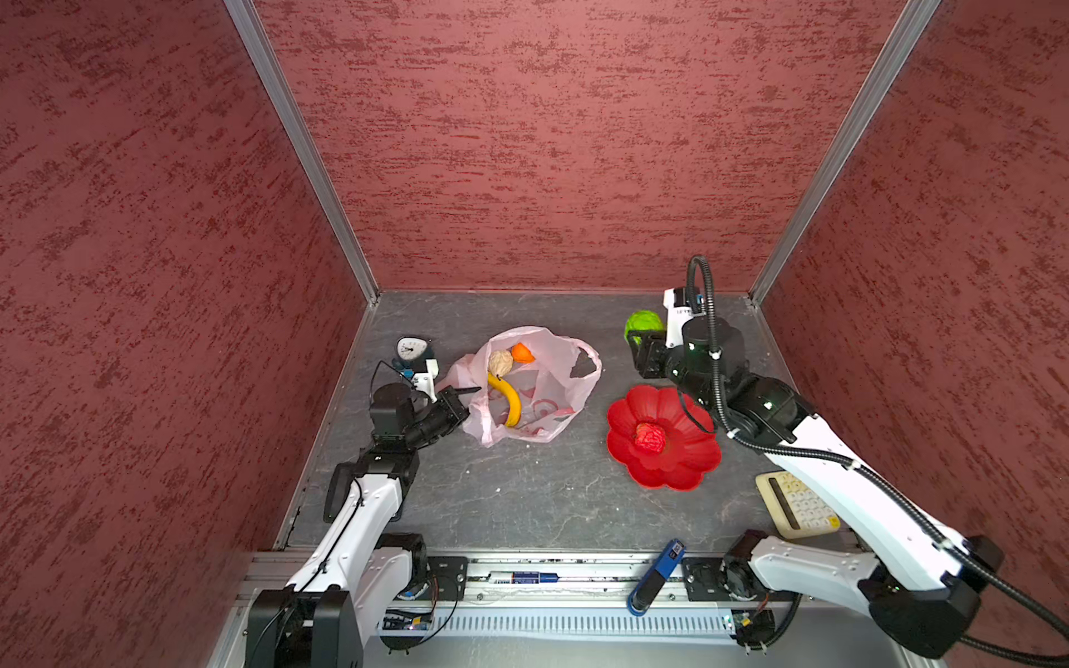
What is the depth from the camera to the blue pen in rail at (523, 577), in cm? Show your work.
Edge pixels: (488, 577), (558, 577)
Real span ≈ 13.1 cm
Span in pixels = 558 - 488 = 70 px
Focal length ≈ 400 px
Depth = focal length * real span / span in pixels = 400 * 13.1 / 70 = 74.9 cm
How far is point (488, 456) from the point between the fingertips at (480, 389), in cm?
18.9
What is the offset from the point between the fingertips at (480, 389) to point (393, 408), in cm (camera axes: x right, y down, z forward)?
-10.1, -0.1, -19.9
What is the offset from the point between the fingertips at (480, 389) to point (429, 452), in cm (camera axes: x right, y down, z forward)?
-13.1, 15.5, 9.3
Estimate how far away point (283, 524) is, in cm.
86.3
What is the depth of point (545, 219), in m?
1.062
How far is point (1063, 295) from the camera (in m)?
0.531
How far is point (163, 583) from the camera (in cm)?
59.3
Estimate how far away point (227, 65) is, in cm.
71.3
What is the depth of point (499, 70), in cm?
79.2
